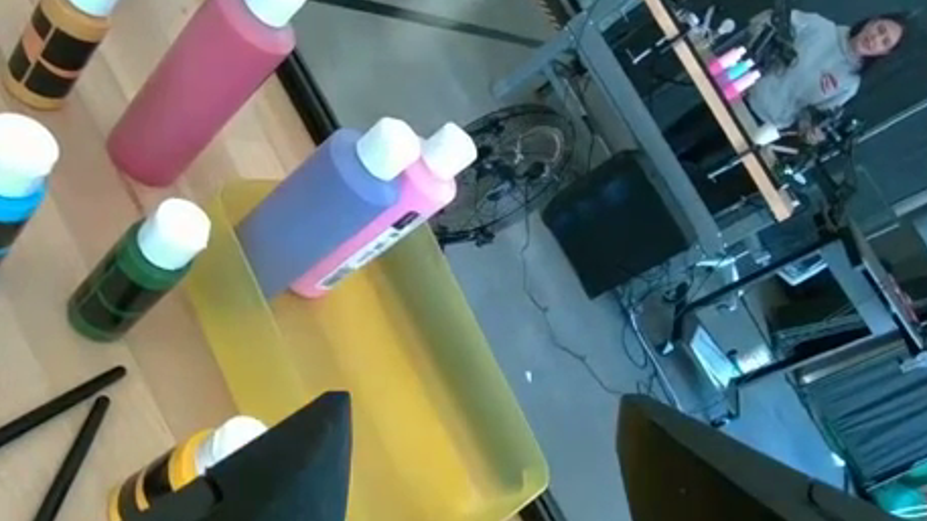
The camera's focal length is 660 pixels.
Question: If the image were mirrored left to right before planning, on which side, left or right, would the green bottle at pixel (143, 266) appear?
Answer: right

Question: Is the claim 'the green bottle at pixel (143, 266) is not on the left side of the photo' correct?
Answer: no

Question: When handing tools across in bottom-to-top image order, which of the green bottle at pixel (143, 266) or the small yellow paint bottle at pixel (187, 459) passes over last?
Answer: the green bottle

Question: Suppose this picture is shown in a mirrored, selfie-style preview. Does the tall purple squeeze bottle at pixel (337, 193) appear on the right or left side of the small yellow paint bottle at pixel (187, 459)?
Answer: left

